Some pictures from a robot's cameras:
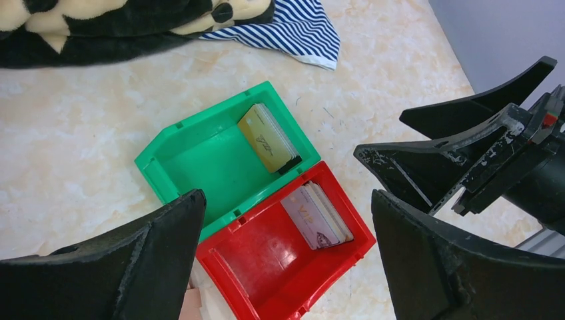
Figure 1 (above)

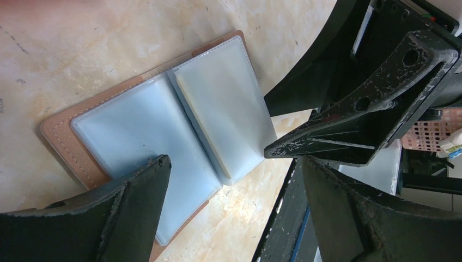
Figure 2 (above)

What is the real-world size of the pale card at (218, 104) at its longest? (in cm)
I'd say 9.5 cm.
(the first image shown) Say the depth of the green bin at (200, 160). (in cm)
That's 38.1 cm.
